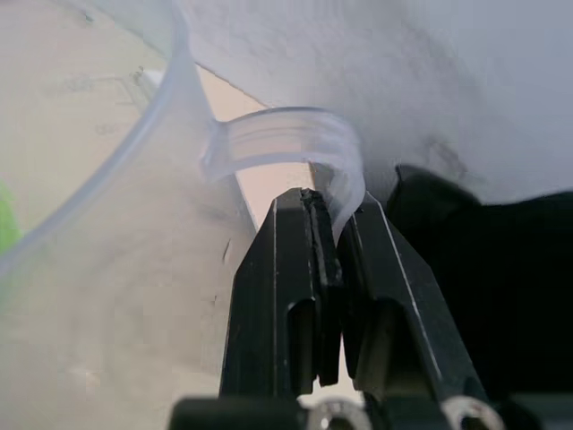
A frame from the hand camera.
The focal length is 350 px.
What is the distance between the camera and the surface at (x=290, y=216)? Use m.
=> around 0.069 m
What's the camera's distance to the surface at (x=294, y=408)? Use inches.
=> around 2.0 in
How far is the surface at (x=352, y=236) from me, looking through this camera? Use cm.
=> around 6.6 cm
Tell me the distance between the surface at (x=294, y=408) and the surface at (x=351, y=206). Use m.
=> around 0.037 m
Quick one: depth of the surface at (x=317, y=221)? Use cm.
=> around 6.8 cm
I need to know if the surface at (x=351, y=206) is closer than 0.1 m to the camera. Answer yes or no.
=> yes
